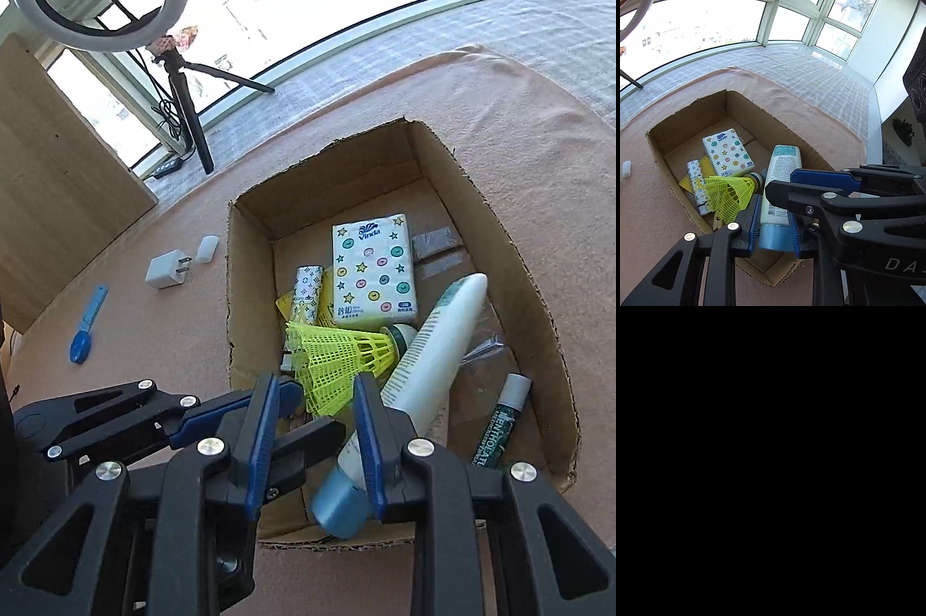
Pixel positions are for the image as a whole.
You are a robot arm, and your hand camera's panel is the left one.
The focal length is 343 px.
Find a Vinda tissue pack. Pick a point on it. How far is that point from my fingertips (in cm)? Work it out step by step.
Where the fingertips would meet: at (317, 388), depth ≈ 12.9 cm
Vinda tissue pack: at (375, 270), depth ≈ 21.9 cm
Ahead = object depth - fingertip depth = 21.9 - 12.9 = 9.0 cm
Right of the fingertips ≈ 3.8 cm
Down from the fingertips ≈ -5.2 cm
Total distance = sqrt(ahead^2 + right^2 + down^2) = sqrt(9.0^2 + 3.8^2 + (-5.2)^2) = 11.1 cm
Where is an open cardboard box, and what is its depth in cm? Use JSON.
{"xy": [506, 271], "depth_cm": 17.0}
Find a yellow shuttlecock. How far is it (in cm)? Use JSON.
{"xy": [341, 353], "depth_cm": 18.3}
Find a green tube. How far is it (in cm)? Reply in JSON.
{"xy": [502, 422], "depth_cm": 15.4}
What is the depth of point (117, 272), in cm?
46.1
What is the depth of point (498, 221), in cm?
16.2
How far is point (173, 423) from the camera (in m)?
0.121
